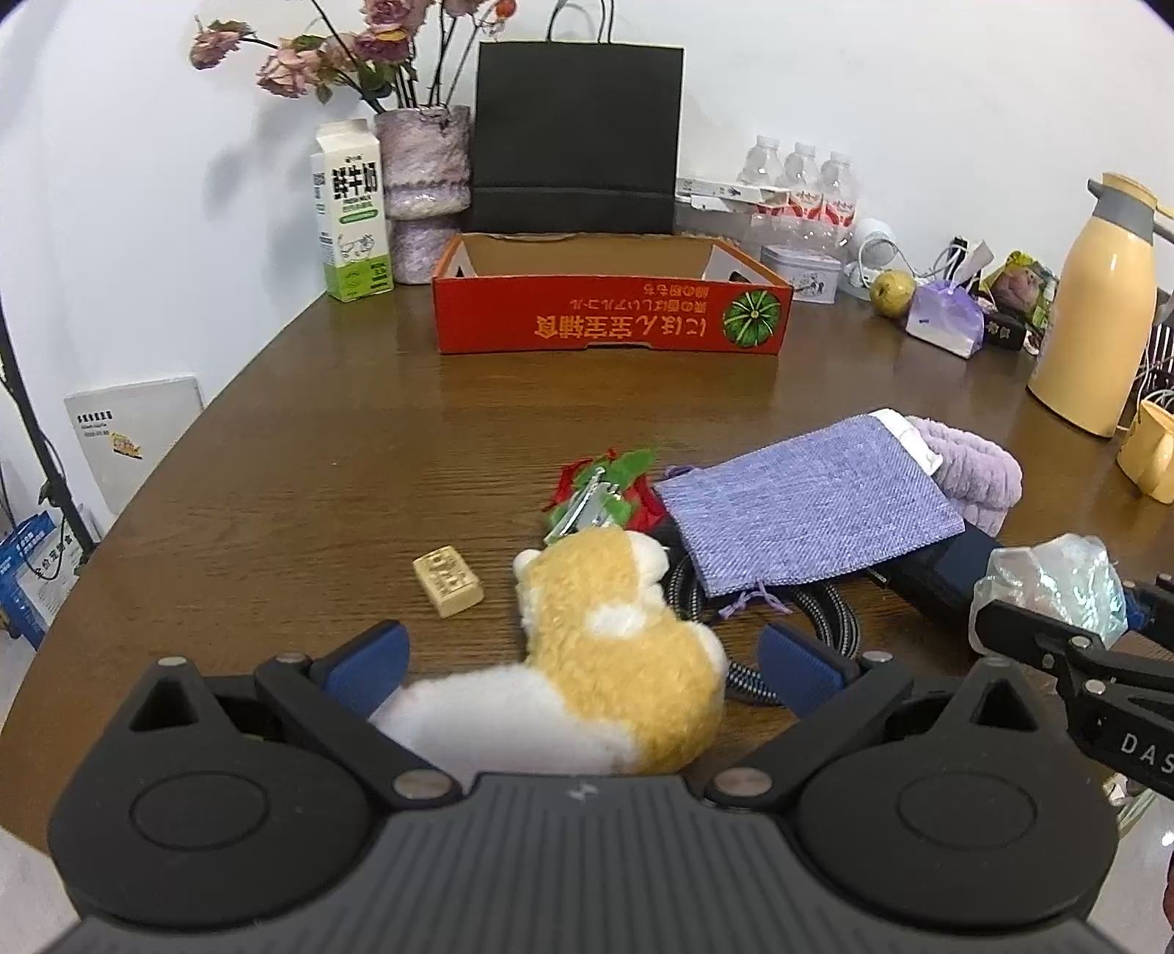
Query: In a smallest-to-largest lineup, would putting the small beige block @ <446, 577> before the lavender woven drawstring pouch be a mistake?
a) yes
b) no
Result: b
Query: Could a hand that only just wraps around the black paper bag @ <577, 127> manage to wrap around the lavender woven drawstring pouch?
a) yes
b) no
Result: a
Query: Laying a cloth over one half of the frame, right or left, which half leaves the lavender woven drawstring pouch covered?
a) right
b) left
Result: a
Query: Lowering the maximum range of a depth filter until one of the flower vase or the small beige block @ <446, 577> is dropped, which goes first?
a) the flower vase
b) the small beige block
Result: a
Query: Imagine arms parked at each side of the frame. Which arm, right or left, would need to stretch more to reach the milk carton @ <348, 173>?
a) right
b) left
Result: a
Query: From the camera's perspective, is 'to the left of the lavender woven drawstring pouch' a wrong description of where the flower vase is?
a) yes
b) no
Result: b
